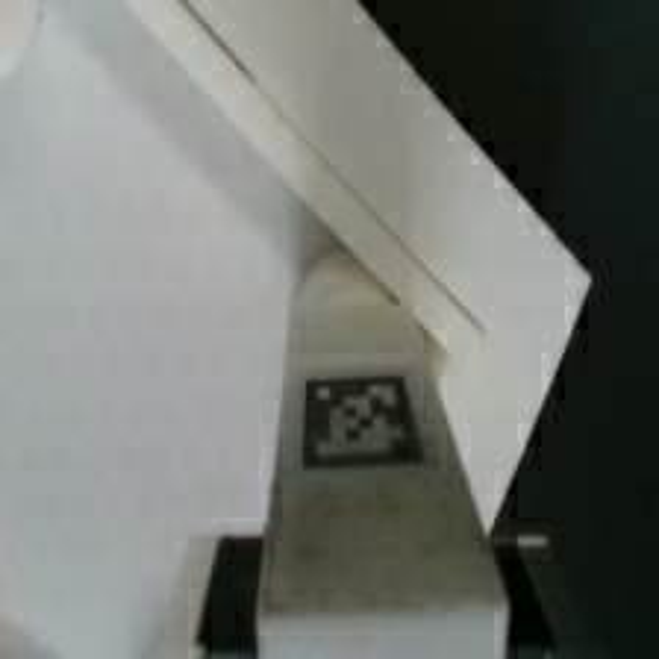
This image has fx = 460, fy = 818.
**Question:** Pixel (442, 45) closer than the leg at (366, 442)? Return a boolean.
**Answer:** False

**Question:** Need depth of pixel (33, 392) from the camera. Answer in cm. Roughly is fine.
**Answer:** It's 14 cm away.

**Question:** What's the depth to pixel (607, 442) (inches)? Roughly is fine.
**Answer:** Close to 6 in.

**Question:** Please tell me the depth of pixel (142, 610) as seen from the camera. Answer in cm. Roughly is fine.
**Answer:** The camera is 16 cm from pixel (142, 610).

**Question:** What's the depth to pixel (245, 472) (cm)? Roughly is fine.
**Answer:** About 15 cm from the camera.

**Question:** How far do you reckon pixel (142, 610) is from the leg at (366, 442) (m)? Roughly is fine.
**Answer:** Around 0.12 m.

